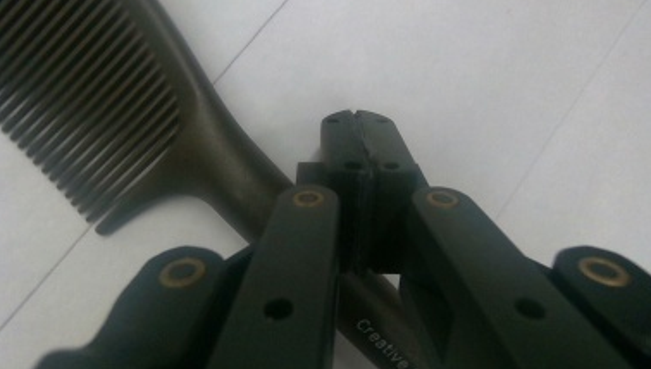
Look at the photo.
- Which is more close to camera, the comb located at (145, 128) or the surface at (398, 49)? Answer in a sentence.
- From the camera's viewpoint, the closer of the comb located at (145, 128) and the surface at (398, 49) is the comb located at (145, 128).
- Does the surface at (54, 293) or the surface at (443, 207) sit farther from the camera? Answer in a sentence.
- Comparing the surface at (443, 207) and the surface at (54, 293), the more distant object is the surface at (54, 293).
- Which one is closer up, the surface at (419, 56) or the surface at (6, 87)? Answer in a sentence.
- Of the surface at (419, 56) and the surface at (6, 87), the one in front from the camera's view is the surface at (6, 87).
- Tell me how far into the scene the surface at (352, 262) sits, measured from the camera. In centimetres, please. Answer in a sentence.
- Seen from the camera, the surface at (352, 262) lies at a depth of 8.4 centimeters.
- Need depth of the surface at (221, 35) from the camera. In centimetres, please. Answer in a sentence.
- In this image, the depth of the surface at (221, 35) is roughly 10.3 centimeters.
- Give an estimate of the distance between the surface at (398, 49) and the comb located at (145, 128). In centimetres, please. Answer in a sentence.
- The surface at (398, 49) and the comb located at (145, 128) are 7.5 centimeters apart.
